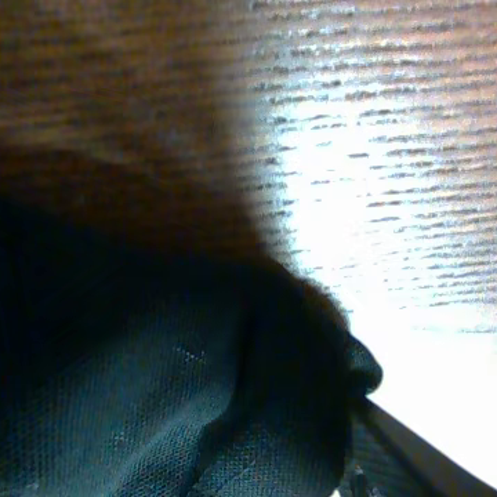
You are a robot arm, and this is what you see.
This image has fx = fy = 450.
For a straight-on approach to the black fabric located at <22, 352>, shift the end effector 2.7 cm left and 2.9 cm up.
